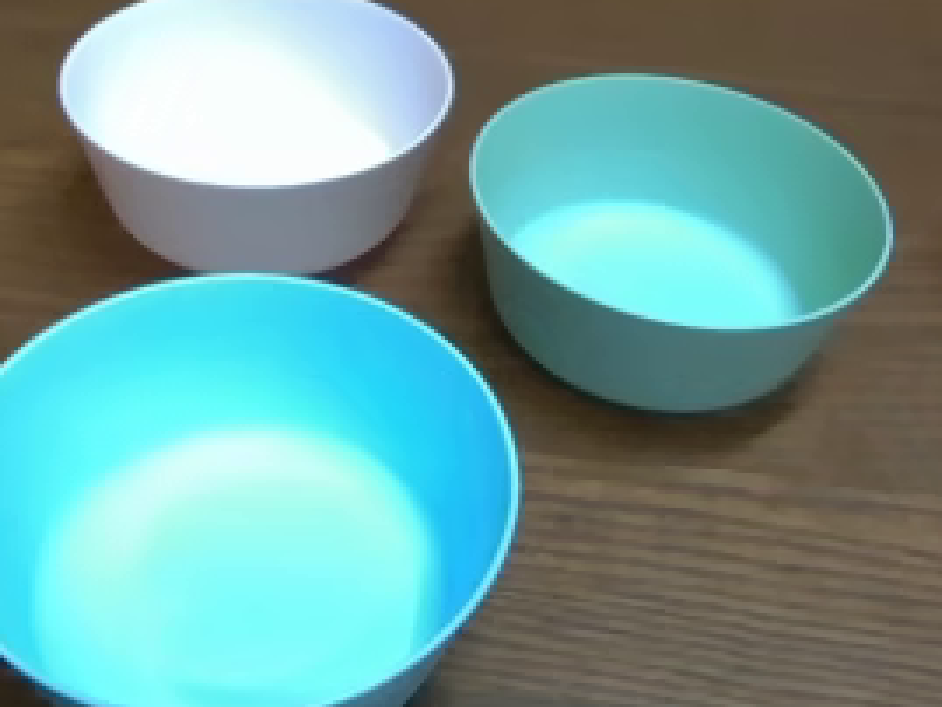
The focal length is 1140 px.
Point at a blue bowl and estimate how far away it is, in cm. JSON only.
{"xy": [225, 477], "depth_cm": 29.1}
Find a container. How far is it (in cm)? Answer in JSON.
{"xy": [250, 89], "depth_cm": 39.8}
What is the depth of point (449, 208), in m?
0.388
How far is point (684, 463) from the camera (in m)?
0.310
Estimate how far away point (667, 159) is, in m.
0.378
